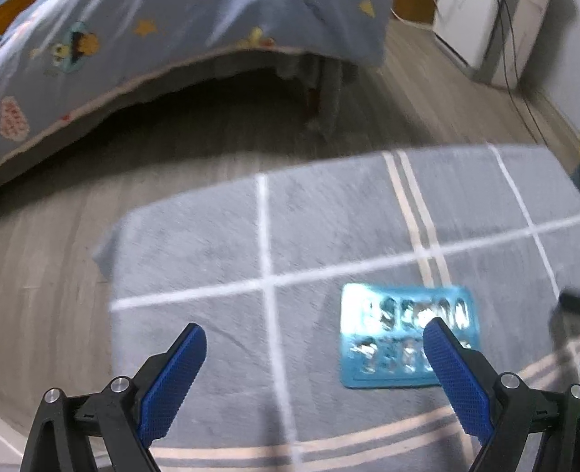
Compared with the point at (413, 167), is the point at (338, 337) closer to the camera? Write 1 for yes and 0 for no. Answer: 1
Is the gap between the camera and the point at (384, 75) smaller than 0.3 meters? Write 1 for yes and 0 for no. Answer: 0
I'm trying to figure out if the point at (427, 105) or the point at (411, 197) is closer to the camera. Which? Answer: The point at (411, 197).
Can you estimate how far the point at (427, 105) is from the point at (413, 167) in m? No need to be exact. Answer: Around 0.56 meters.
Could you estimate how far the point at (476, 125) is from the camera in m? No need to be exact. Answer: Around 0.59 meters.
